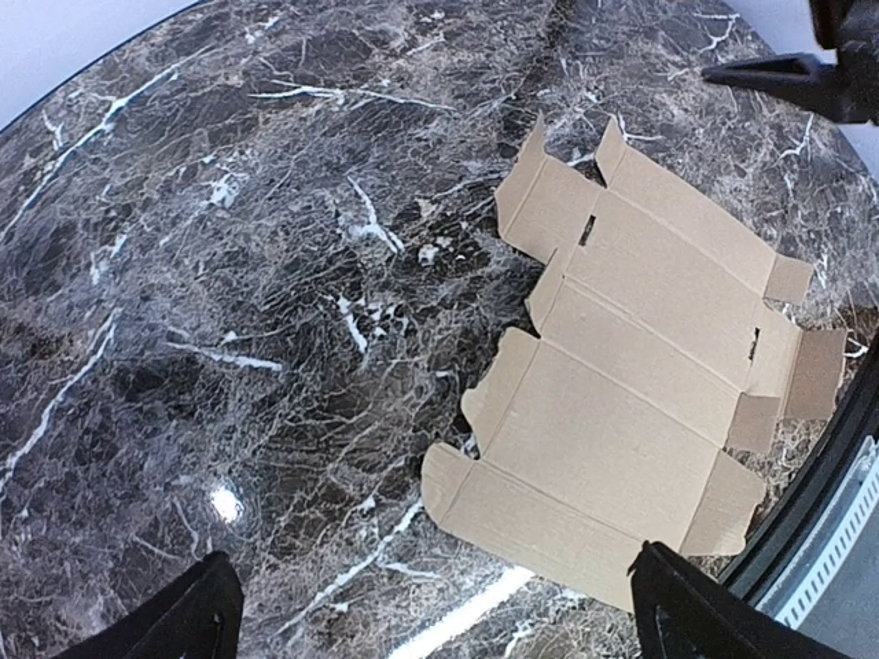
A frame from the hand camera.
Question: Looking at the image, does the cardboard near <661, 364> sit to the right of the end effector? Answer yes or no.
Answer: Yes

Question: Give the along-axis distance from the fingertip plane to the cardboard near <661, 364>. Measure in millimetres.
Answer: 217

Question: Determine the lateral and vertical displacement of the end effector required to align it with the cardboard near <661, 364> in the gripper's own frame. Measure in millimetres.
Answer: right: 167, down: 63

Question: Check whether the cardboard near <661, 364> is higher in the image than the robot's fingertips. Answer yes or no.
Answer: Yes

